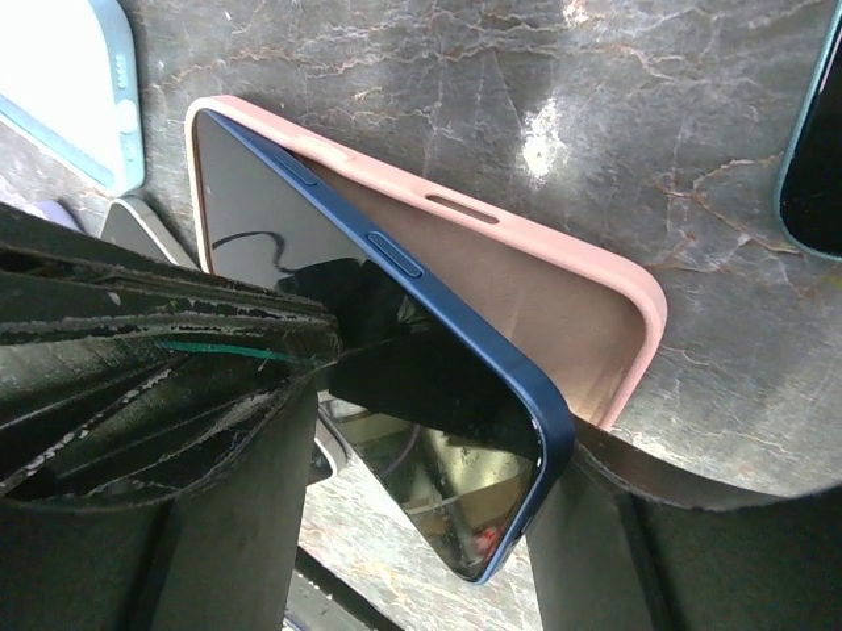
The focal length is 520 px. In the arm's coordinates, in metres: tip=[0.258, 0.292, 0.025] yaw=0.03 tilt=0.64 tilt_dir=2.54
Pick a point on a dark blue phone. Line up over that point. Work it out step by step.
Dark blue phone: at (461, 426)
Where the gripper would land: (411, 388)
Offset right in the picture ~ 0.030 m
Offset up in the picture ~ 0.020 m, after correcting for the viewing angle (in raw pixels, the point is below the landing spot)
Picture right, in the arm's axes = (cos(yaw), sin(yaw)) = (cos(0.03), sin(0.03)) = (1.000, 0.030)
Picture up, in the arm's axes = (-sin(yaw), cos(yaw)) = (-0.030, 1.000)
Move = offset right * picture right + offset up * picture up = 0.030 * (1.000, 0.030) + 0.020 * (-0.030, 1.000) = (0.029, 0.021) m
Goal = tip + move = (0.258, 0.292) + (0.029, 0.021) = (0.287, 0.313) m
Length of the move = sqrt(0.029**2 + 0.021**2) = 0.036 m
Already lined up (within 0.02 m)? 0.036 >= 0.02, so no
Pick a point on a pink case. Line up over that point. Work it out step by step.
Pink case: at (583, 309)
Where the gripper would land: (411, 388)
Offset right in the picture ~ 0.041 m
Offset up in the picture ~ 0.031 m
Picture right, in the arm's axes = (cos(yaw), sin(yaw)) = (cos(0.03), sin(0.03)) = (1.000, 0.030)
Picture up, in the arm's axes = (-sin(yaw), cos(yaw)) = (-0.030, 1.000)
Move = offset right * picture right + offset up * picture up = 0.041 * (1.000, 0.030) + 0.031 * (-0.030, 1.000) = (0.040, 0.032) m
Goal = tip + move = (0.258, 0.292) + (0.040, 0.032) = (0.298, 0.324) m
Length of the move = sqrt(0.040**2 + 0.032**2) = 0.051 m
Already lined up (within 0.02 m)? 0.051 >= 0.02, so no
